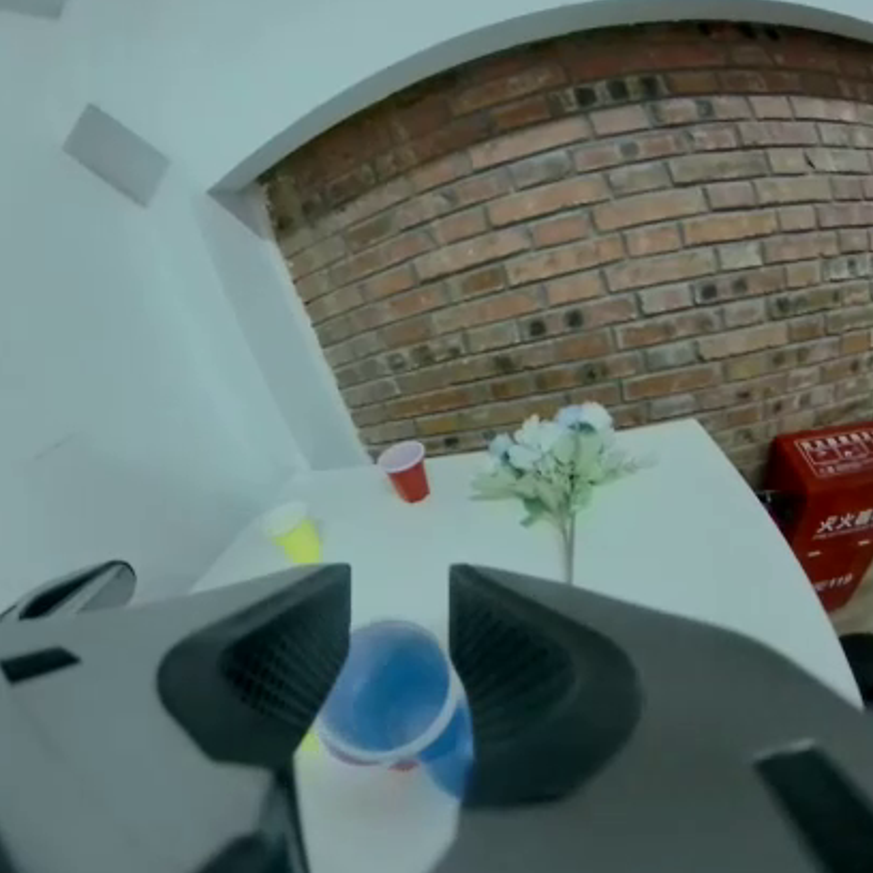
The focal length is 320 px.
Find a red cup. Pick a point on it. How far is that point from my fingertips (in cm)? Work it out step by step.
Where the fingertips would meet: at (384, 557), depth ~ 10.7 cm
Red cup: at (403, 461), depth ~ 48.2 cm
Ahead = object depth - fingertip depth = 48.2 - 10.7 = 37.5 cm
Right of the fingertips ~ 0.6 cm
Down from the fingertips ~ 3.1 cm
Distance = sqrt(ahead**2 + right**2 + down**2) = sqrt(37.5**2 + 0.6**2 + 3.1**2) = 37.6 cm
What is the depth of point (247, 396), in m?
0.676
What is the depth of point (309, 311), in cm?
76.7
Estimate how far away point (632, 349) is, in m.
0.578
